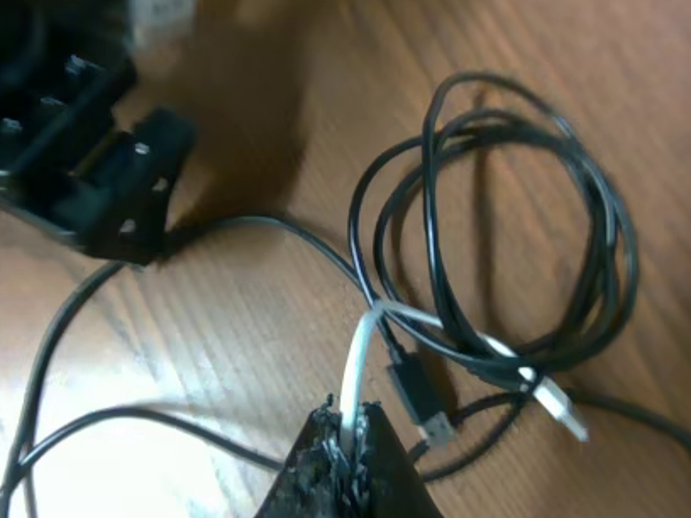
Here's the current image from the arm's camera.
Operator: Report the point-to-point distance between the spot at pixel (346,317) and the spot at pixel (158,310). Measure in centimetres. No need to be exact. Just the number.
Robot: 9
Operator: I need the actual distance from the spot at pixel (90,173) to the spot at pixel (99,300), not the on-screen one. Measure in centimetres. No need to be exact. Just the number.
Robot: 10
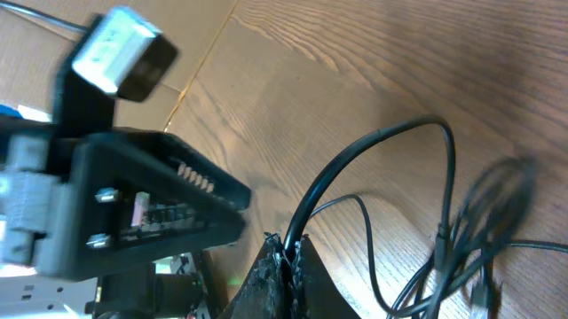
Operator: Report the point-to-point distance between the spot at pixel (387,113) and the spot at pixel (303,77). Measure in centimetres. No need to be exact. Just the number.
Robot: 18
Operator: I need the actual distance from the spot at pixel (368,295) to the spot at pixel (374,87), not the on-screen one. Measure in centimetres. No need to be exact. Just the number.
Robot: 24
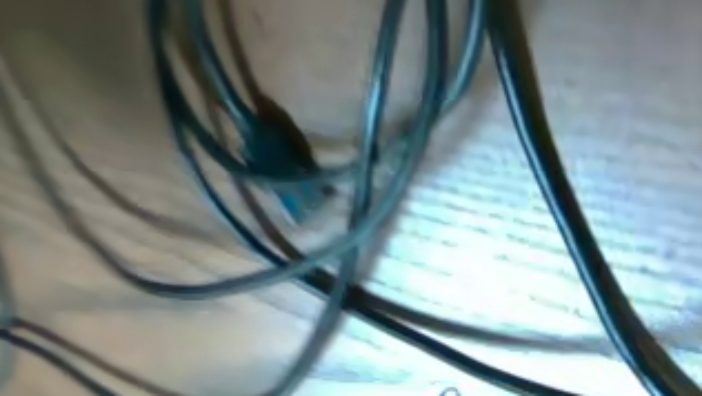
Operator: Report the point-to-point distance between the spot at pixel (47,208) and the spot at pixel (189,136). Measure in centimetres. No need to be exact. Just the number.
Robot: 8
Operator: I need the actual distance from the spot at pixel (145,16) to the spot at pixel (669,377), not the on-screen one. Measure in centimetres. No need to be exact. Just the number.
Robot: 18
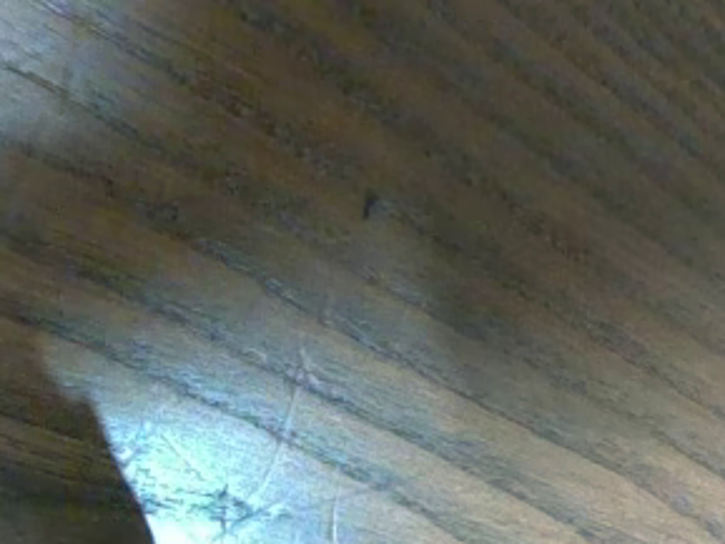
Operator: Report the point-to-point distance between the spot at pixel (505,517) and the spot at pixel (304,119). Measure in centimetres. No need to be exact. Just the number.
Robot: 6
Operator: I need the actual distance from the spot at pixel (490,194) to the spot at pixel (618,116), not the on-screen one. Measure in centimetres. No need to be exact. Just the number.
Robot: 2
